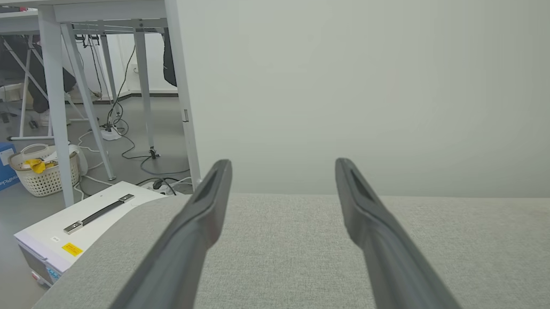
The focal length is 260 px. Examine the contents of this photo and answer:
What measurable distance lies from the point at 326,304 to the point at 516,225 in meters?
0.32

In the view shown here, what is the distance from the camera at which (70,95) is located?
74.10 inches

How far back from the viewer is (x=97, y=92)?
82.80 inches

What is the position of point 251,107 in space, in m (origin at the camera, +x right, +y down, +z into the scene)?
(-0.056, -0.113, 0.616)

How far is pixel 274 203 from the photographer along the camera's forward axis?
434 millimetres

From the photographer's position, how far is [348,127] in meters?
0.60

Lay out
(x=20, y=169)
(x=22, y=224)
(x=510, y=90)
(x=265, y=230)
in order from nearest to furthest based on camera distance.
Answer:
(x=265, y=230)
(x=510, y=90)
(x=22, y=224)
(x=20, y=169)

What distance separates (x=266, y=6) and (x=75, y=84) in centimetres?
196.8

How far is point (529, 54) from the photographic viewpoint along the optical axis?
492 millimetres

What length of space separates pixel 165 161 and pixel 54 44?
0.70 meters

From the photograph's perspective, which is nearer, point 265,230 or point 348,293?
point 348,293

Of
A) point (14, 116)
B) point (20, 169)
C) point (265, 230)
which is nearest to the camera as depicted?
point (265, 230)

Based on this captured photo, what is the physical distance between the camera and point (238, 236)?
0.35 meters

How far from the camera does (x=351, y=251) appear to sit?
32.2 cm

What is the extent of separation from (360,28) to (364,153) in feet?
0.91

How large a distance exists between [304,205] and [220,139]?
1.064 ft

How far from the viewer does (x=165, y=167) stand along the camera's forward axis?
1274 millimetres

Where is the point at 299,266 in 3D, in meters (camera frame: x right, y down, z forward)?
(0.028, 0.130, 0.303)

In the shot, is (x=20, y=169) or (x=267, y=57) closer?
(x=267, y=57)

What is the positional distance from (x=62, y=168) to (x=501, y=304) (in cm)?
113.0

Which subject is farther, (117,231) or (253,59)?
(253,59)

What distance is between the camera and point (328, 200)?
17.63 inches

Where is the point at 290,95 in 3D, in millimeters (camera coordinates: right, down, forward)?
(35, -135, 591)
